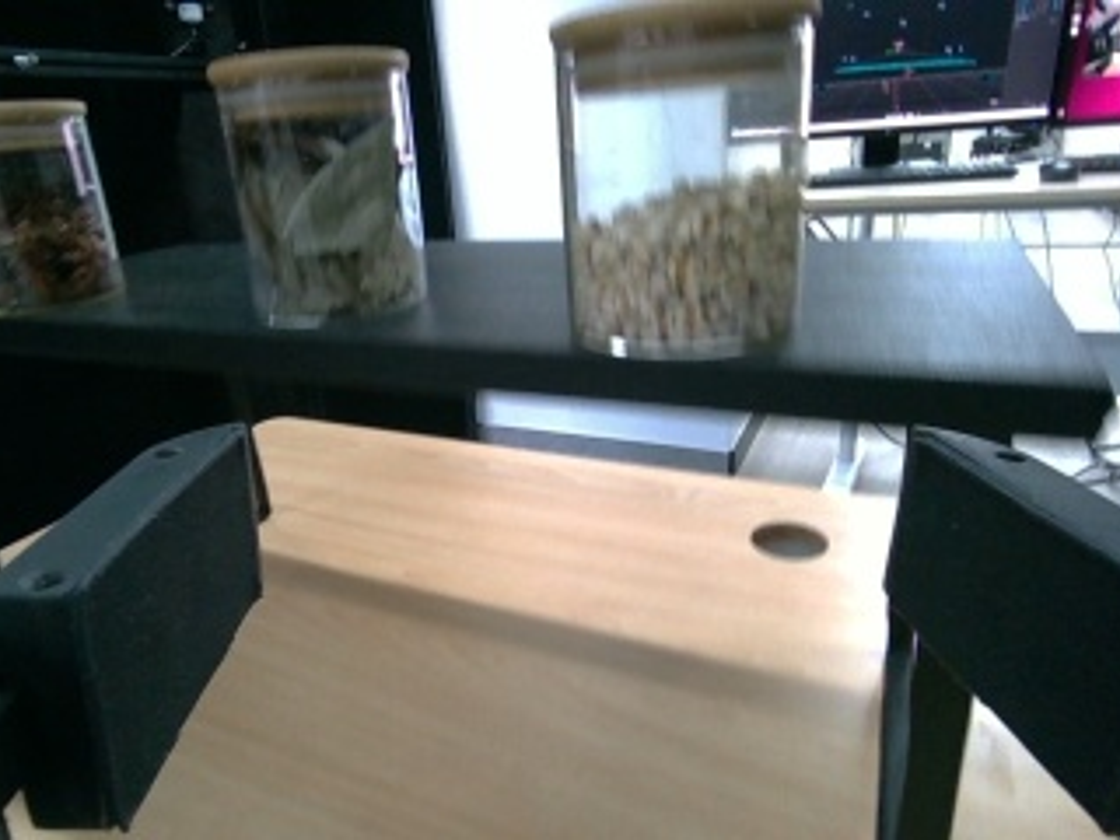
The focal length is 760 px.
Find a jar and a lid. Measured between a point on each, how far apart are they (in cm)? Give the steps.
Jar: pixel (680, 75), depth: about 18.1 cm
Lid: pixel (323, 61), depth: about 23.3 cm
Gap in the image plane: about 10.2 cm
Depth gap = 23.3 - 18.1 = 5.2 cm
Total distance = sqrt(gap in the image plane^2 + depth gap^2) = sqrt(10.2^2 + 5.2^2) = 11.4 cm
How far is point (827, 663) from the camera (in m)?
0.401
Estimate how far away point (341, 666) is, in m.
0.428
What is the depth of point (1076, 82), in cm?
152.1
